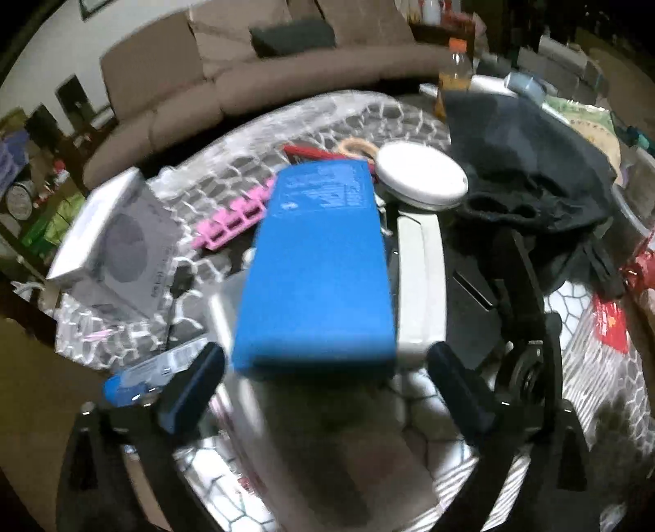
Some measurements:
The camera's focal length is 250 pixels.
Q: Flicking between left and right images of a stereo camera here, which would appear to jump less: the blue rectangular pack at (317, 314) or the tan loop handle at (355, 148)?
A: the tan loop handle
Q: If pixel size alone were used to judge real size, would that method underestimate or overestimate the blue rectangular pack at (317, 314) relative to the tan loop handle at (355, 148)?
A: overestimate
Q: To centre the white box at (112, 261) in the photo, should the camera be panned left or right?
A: left
